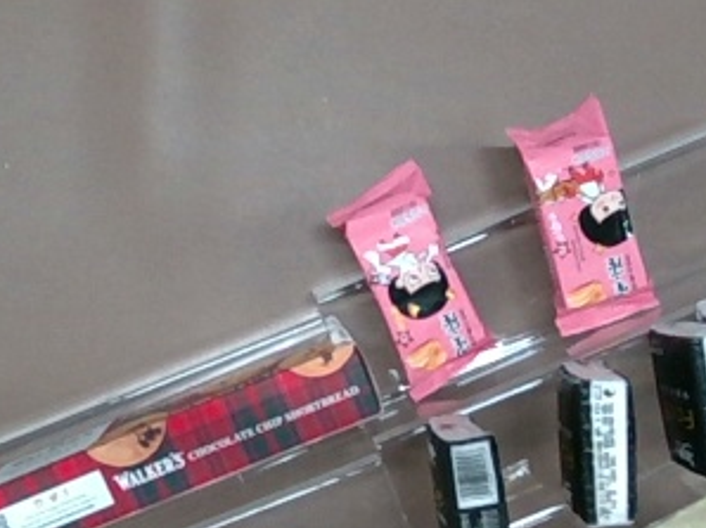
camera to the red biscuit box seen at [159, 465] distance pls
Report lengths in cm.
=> 45.7
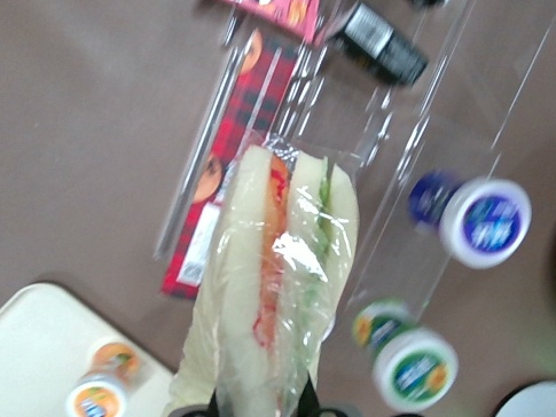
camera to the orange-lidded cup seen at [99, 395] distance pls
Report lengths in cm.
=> 43.6
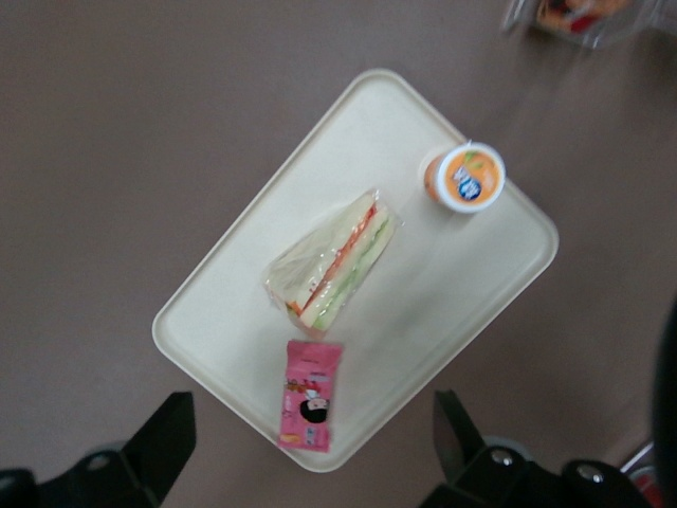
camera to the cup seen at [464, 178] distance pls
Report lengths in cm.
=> 32.7
